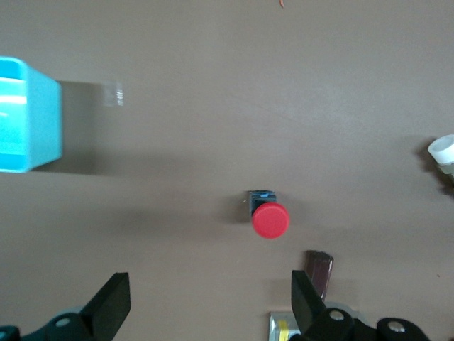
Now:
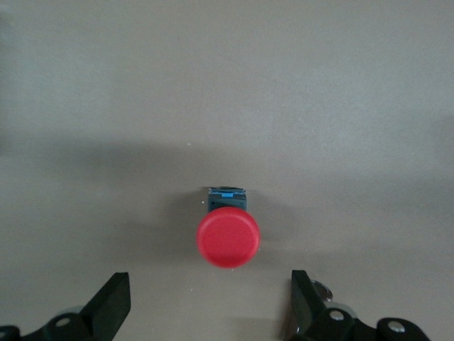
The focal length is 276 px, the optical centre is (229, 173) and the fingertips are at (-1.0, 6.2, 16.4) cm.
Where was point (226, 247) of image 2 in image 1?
[270, 227]
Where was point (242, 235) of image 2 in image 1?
[279, 219]
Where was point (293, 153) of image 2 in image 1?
[303, 165]
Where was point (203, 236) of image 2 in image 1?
[257, 222]
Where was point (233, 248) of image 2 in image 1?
[274, 228]
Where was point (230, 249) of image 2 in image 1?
[273, 229]
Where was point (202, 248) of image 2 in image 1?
[256, 227]
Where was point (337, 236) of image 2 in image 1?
[337, 219]
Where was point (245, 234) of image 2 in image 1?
[281, 219]
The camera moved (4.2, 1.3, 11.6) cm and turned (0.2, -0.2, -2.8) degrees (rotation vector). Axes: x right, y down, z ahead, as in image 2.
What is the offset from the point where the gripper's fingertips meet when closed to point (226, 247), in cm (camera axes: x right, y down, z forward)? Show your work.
Match in image 1: (270, 227)
Lens distortion: small
Without the rotation = (270, 227) rotated by (-0.2, 0.2, 2.8) degrees = (268, 230)
Disparity in x = 268 - 226 = 42 px
Pixels from centre = 268 - 229 = 39 px
Depth = (focal length * move right - pixels from centre * move ahead) / disparity = (276 * 4.2 - 39 * 11.6) / 42 = (1159.2 - 452.4) / 42 = 706.8 / 42 = 16.8 cm
Right of the camera = (x - centre x) * depth / focal length = (226 - 229) * 16.8 / 276 = -0.2 cm
Down from the camera = (y - centre y) * depth / focal length = (247 - 173) * 16.8 / 276 = 4.5 cm
Offset = (right, down, depth) - fingertips = (-0.2, 4.5, 16.8) - (-1.0, 6.2, 16.4) = (0.8, -1.7, 0.4) cm
Is that point where the fingertips would close? maybe
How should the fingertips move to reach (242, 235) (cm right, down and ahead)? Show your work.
Match in image 1: (279, 219)
Lens distortion: small
Without the rotation = (279, 219) rotated by (-0.2, 0.2, 2.8) degrees = (278, 222)
Disparity in x = 278 - 242 = 36 px
Pixels from centre = 278 - 229 = 49 px
Depth = (focal length * move right - pixels from centre * move ahead) / disparity = (276 * 4.2 - 49 * 11.6) / 36 = (1159.2 - 568.4) / 36 = 590.8 / 36 = 16.4 cm
Right of the camera = (x - centre x) * depth / focal length = (242 - 229) * 16.4 / 276 = 0.8 cm
Down from the camera = (y - centre y) * depth / focal length = (235 - 173) * 16.4 / 276 = 3.7 cm
Offset = (right, down, depth) - fingertips = (0.8, 3.7, 16.4) - (-1.0, 6.2, 16.4) = (1.8, -2.5, 0.0) cm
Is that point where the fingertips would close? no
